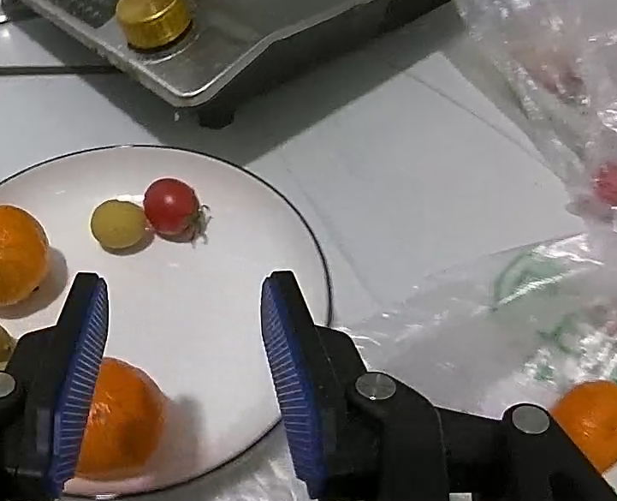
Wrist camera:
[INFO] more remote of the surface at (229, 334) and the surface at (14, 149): surface at (14, 149)
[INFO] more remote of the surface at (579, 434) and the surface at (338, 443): surface at (579, 434)
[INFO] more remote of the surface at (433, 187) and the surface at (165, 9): surface at (433, 187)
